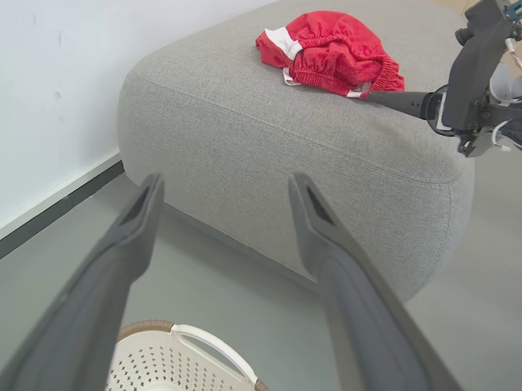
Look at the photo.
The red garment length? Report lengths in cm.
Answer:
19.9 centimetres
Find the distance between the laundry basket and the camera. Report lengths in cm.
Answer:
40.9 centimetres
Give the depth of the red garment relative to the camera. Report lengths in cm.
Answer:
41.3 centimetres
